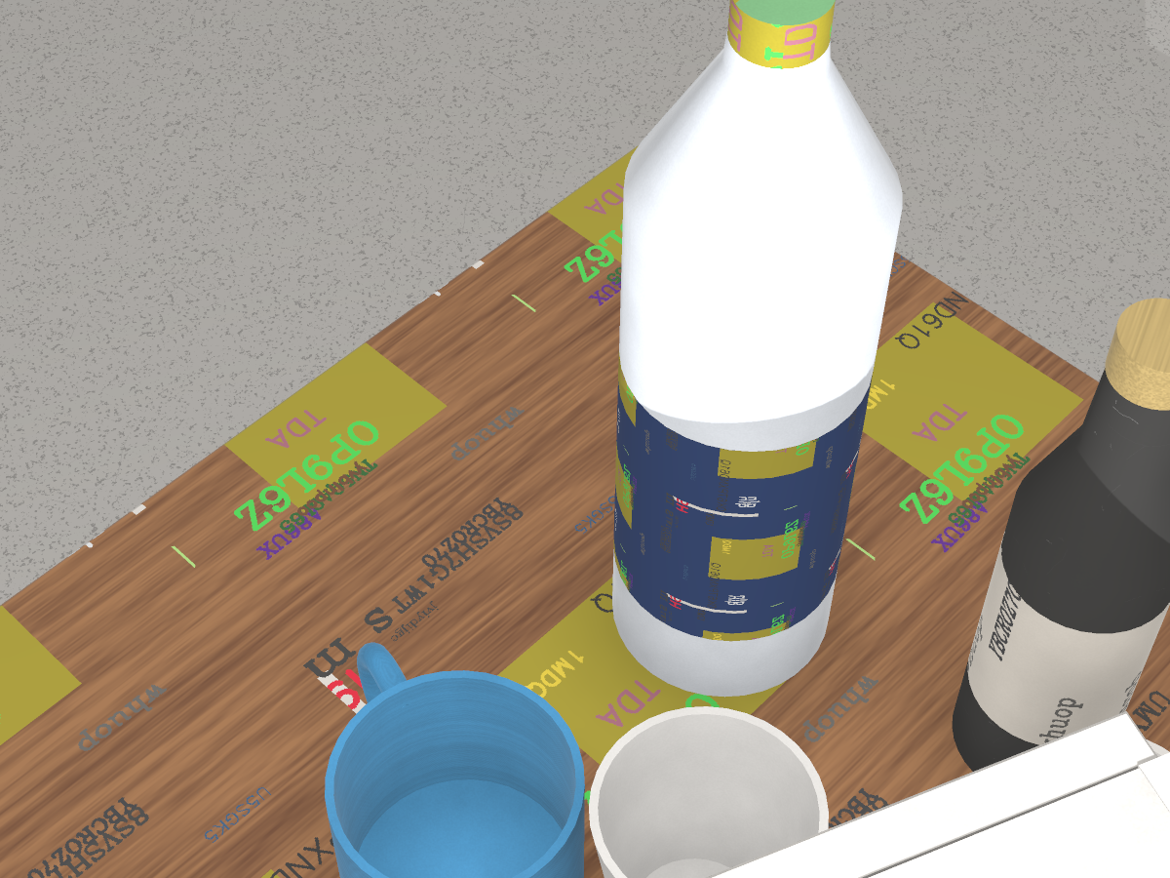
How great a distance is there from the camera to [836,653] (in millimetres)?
799

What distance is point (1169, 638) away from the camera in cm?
80.4

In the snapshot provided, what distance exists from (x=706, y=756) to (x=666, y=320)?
0.162 metres

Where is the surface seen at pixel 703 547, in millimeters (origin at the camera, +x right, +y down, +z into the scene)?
(42, 39, 712)

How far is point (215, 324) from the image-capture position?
1.762 metres

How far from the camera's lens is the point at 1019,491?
674 mm

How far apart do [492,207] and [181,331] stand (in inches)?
12.20

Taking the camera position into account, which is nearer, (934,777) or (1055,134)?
(934,777)

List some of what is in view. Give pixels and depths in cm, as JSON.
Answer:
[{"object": "mug", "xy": [453, 779], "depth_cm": 75.8}]

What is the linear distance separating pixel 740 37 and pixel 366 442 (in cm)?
34.4

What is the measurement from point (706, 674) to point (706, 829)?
0.232ft

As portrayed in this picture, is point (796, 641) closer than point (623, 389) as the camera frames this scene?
No

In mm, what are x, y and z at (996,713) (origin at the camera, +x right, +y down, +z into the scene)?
(150, 100, 729)

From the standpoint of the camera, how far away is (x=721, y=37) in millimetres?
2007

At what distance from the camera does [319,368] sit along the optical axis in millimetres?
1731

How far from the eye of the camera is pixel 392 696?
698 mm

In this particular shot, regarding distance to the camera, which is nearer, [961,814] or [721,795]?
[961,814]

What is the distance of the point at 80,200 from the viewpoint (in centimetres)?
185.8
